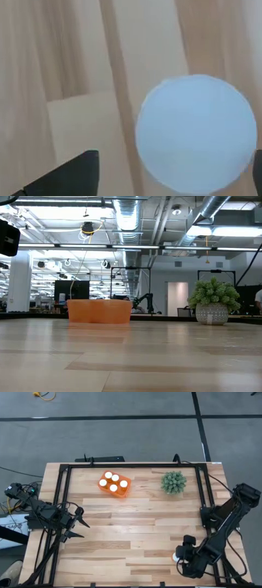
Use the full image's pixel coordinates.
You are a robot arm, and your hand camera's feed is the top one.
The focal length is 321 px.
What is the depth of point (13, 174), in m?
0.199
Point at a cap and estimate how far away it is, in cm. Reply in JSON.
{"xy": [196, 134], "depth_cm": 12.0}
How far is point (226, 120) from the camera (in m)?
0.119
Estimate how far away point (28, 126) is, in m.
0.198
